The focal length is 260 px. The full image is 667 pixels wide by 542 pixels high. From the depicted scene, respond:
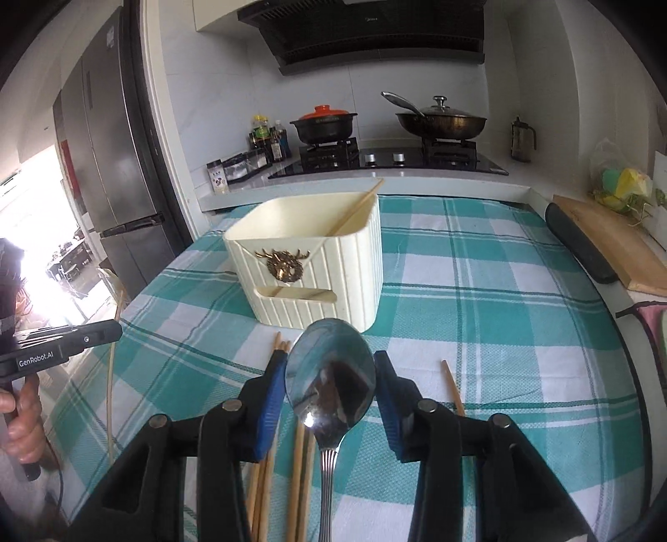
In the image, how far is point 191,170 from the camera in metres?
0.732

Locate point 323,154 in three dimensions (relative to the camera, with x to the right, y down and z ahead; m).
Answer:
(-0.019, -0.470, 0.817)

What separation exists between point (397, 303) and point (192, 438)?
0.289 meters

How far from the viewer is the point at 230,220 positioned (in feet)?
2.251

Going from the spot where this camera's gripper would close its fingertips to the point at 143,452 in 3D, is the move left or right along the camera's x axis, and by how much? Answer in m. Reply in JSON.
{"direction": "left", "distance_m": 0.055}

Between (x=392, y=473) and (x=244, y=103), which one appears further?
(x=244, y=103)

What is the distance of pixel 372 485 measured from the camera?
0.514 feet

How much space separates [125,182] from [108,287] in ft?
3.735

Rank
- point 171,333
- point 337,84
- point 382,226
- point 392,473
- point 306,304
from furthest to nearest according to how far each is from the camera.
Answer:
1. point 337,84
2. point 382,226
3. point 171,333
4. point 306,304
5. point 392,473

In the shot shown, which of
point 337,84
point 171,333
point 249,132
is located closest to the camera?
point 171,333

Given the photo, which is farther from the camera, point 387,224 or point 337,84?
point 337,84

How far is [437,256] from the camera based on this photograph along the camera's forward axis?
385mm

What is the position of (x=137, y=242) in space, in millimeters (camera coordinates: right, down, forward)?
(-913, -219, 960)

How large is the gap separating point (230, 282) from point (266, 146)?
0.889m

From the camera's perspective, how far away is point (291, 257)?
0.236 m

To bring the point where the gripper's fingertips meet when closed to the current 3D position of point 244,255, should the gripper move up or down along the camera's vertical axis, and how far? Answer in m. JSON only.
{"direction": "up", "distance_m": 0.070}

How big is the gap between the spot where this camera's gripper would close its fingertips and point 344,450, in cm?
11.7

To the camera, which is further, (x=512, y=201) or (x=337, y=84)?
(x=337, y=84)

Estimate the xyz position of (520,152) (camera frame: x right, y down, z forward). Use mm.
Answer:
(792, -560, 723)

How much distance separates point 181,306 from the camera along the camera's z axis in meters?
0.387

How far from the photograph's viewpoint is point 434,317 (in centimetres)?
28.8

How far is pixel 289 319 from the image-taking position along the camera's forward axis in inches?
11.77

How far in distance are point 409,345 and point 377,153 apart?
0.838m

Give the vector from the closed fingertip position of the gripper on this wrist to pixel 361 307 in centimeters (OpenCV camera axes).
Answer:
(3.3, -1.6, 13.7)

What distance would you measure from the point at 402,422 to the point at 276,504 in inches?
6.66

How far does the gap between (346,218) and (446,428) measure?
0.946 ft

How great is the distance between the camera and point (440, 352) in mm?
247
